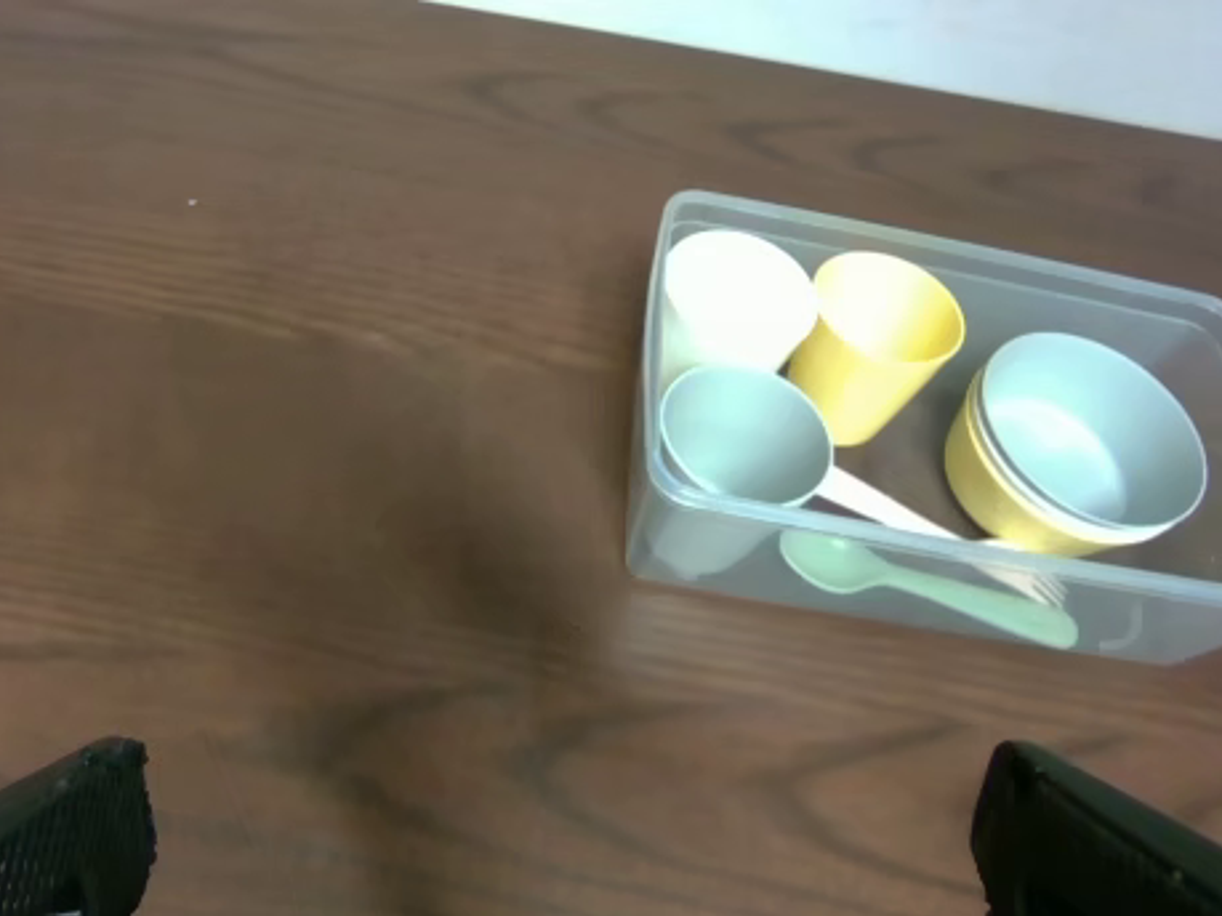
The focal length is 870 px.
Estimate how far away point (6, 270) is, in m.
0.470
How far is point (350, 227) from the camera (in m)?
0.524
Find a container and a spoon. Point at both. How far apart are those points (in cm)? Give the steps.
Container: at (1194, 613), depth ≈ 37.4 cm
Spoon: at (831, 560), depth ≈ 37.4 cm
Difference across the image ≈ 16.1 cm
Depth difference = 37.4 - 37.4 = 0.0 cm
Distance = √(difference across the image² + depth difference²) = √(16.1² + 0.0²) = 16.1 cm
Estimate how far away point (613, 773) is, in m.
0.377
